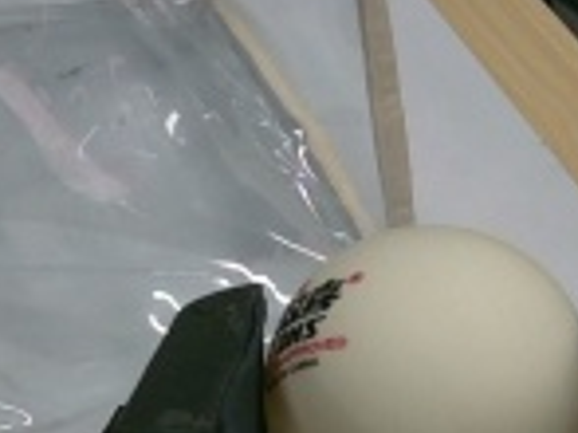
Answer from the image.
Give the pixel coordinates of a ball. column 434, row 399
